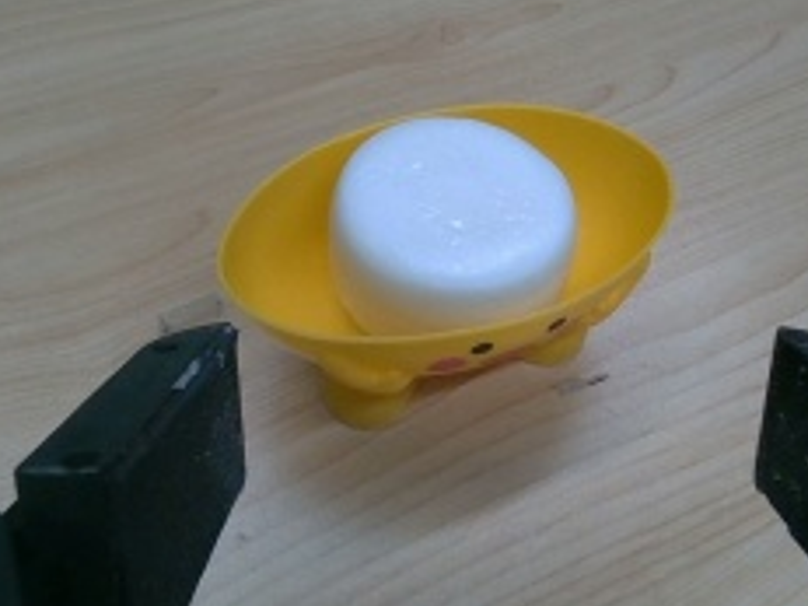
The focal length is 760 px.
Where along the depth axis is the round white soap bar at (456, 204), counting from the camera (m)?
Looks like 0.193m.
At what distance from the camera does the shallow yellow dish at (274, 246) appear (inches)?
I'd estimate 8.1in.
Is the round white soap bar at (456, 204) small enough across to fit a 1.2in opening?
no
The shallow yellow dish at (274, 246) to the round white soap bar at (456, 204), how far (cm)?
I get 5.2cm.
